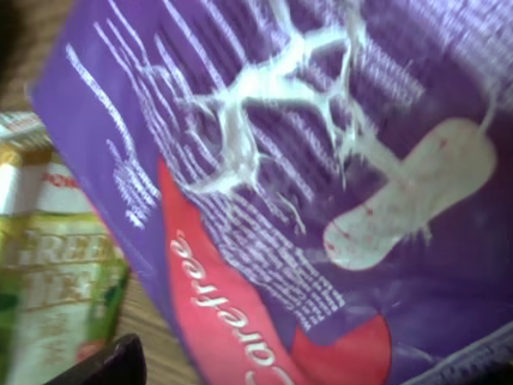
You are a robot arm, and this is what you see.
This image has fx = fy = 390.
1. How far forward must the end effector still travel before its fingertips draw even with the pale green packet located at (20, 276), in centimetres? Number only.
4.1
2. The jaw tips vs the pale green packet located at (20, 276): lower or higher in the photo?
Lower.
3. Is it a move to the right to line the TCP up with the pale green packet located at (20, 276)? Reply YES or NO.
NO.
